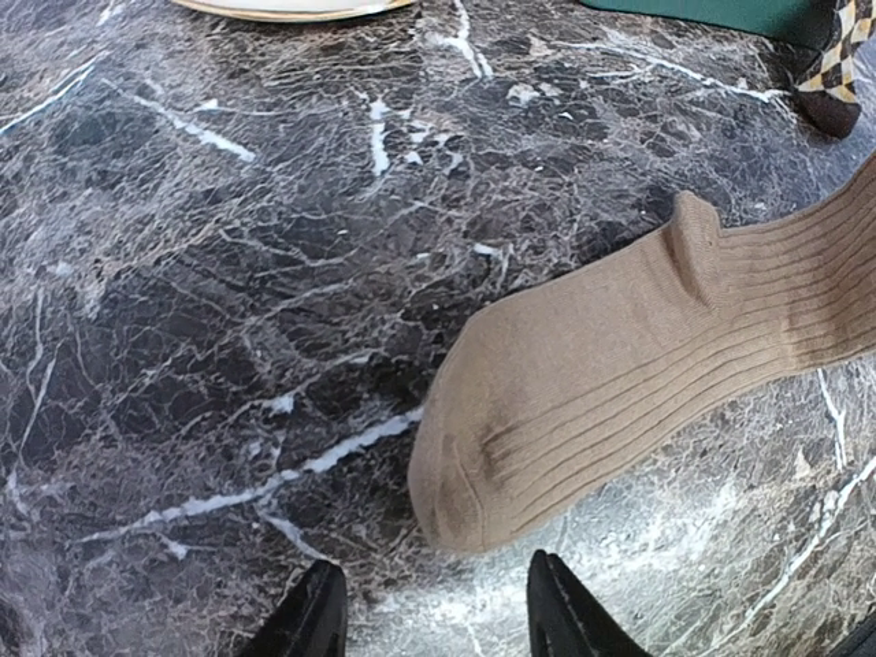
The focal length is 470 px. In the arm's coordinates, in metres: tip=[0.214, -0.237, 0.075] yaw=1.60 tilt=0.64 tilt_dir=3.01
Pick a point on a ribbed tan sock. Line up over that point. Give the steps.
Ribbed tan sock: at (572, 375)
Going straight down, the gripper lands at: (417, 526)
Offset right in the image ≈ 0.056 m
Offset up in the image ≈ 0.050 m
Image right, in the arm's axes = (cos(yaw), sin(yaw)) = (cos(1.60), sin(1.60)) = (-0.029, 1.000)
Image up, in the arm's axes = (-sin(yaw), cos(yaw)) = (-1.000, -0.029)
Move = offset right × image right + offset up × image up = 0.056 × (-0.029, 1.000) + 0.050 × (-1.000, -0.029) = (-0.052, 0.055) m
Goal = tip + move = (0.214, -0.237) + (-0.052, 0.055) = (0.162, -0.182) m
Length of the move = √((-0.052)² + 0.055²) = 0.076 m
Already lined up (within 0.02 m)? 0.076 ≥ 0.02, so no
